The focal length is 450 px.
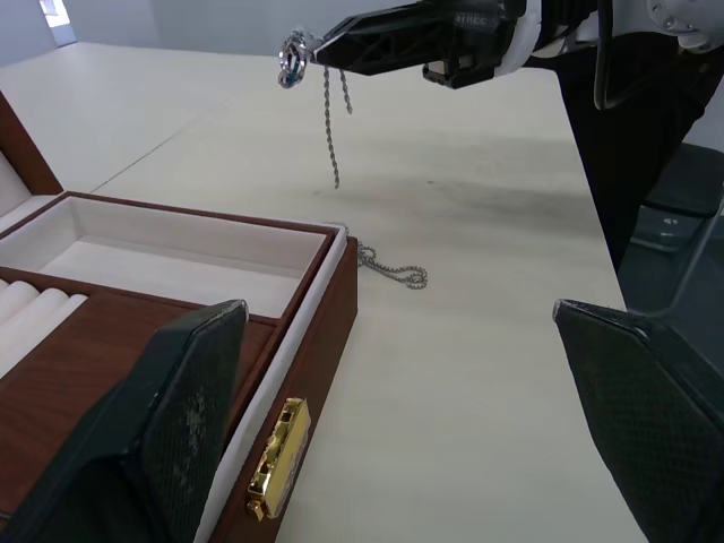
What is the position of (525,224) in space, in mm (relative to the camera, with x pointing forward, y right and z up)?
(323, 119, 34)

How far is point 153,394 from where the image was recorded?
6.2 centimetres

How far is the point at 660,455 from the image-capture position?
0.067 meters

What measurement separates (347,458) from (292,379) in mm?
54

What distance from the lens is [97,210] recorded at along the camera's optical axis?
0.245 m

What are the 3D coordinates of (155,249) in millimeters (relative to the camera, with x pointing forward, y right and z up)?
(250, -115, 13)

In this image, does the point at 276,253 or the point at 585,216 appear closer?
the point at 276,253

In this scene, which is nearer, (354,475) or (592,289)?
(354,475)

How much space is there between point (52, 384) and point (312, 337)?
8.7 cm

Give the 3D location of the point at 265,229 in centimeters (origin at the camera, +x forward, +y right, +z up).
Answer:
(22.1, -4.7, 2.1)

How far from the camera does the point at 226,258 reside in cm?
24.2

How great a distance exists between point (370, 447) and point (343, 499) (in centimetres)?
2.4

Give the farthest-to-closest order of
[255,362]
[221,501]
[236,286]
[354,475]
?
[236,286]
[354,475]
[255,362]
[221,501]

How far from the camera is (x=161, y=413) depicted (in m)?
0.061

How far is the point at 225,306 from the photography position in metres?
0.096

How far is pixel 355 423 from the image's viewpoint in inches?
7.82

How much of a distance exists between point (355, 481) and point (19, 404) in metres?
0.119

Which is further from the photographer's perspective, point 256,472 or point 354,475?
point 354,475

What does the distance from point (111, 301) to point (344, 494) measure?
0.118 meters

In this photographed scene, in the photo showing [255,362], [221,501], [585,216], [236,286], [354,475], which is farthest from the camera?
[585,216]

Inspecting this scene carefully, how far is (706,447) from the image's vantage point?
0.061 metres

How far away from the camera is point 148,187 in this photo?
0.384 m

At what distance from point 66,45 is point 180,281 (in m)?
0.920
